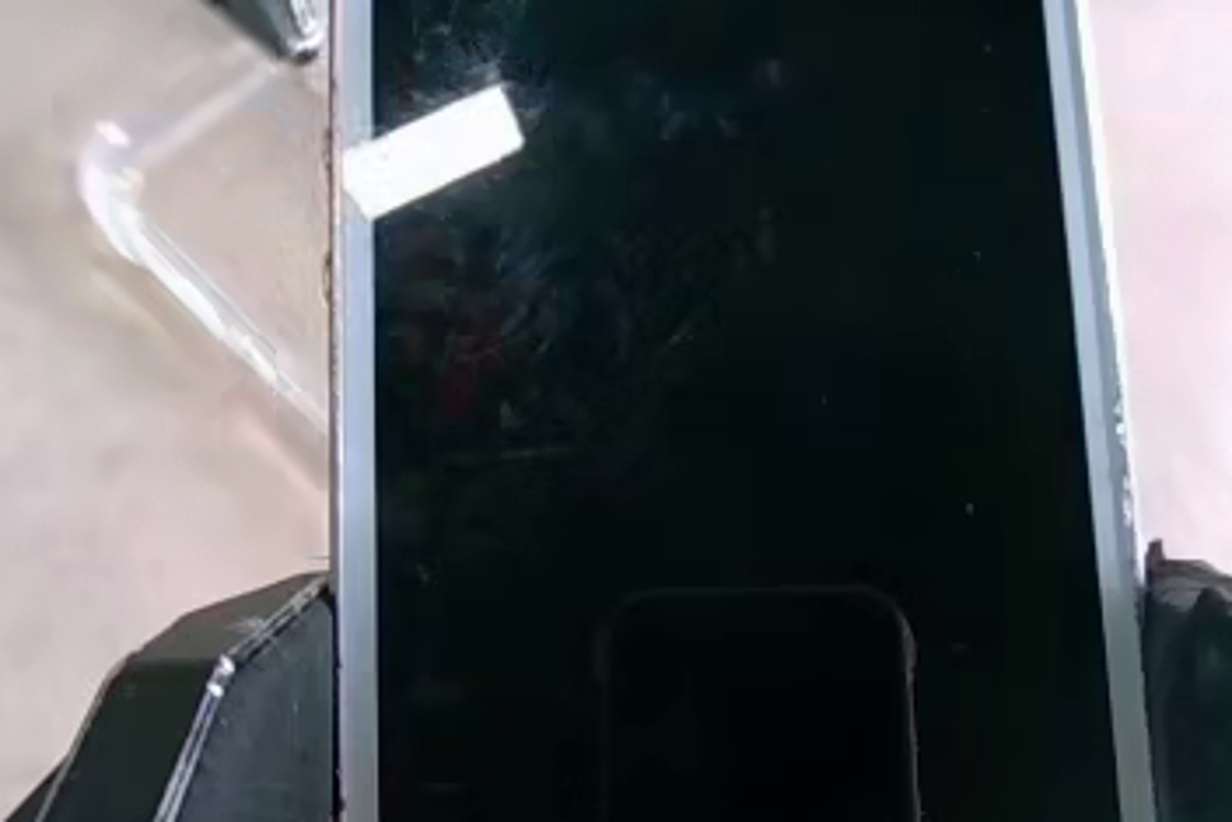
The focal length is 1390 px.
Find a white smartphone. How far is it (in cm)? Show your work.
Pixel: (743, 575)
Endpoints: (338, 554), (1133, 540)
Size in pixels = √((1133 - 338)² + (554 - 540)²) = 795 px
Physical size ≈ 5.4 cm
Distance from the camera = focal length × physical size / size in pixels = 1390 × 5.4 / 795 = 9.4 cm
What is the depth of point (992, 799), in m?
0.089
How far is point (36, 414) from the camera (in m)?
0.170
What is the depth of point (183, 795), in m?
0.067
